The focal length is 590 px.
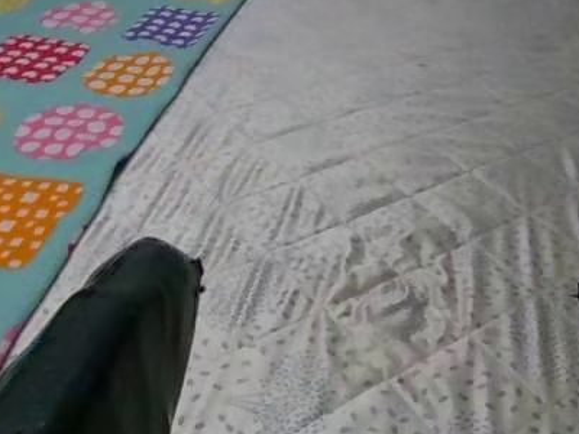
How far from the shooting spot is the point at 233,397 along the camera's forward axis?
47.7cm

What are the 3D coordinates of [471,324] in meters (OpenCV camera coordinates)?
(0.168, 0.100, 0.529)

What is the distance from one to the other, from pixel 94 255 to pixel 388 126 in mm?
406

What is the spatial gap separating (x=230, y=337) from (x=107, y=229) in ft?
0.65

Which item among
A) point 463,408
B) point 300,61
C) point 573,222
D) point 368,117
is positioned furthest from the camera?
point 300,61

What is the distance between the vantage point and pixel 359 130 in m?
0.78

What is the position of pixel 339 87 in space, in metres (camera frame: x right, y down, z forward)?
(0.074, -0.187, 0.866)

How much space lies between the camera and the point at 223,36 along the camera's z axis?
987mm

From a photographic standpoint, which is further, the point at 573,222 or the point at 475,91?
the point at 475,91

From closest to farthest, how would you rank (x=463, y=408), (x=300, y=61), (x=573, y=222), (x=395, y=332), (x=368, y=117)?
(x=463, y=408) → (x=395, y=332) → (x=573, y=222) → (x=368, y=117) → (x=300, y=61)

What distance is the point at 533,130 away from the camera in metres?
0.79

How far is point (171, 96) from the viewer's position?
2.744 feet

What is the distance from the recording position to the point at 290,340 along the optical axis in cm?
51.9

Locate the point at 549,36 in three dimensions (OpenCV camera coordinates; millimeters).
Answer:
(461, -320, 1025)

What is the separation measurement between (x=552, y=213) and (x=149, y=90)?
553 mm

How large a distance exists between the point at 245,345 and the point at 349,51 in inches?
23.45

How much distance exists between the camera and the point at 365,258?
1.957 ft

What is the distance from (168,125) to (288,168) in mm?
179

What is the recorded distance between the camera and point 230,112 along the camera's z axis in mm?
811

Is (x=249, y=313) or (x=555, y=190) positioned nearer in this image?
(x=249, y=313)

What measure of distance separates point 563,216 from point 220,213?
38.6 centimetres

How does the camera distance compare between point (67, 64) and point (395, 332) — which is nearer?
point (395, 332)

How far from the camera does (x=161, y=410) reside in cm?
8.5
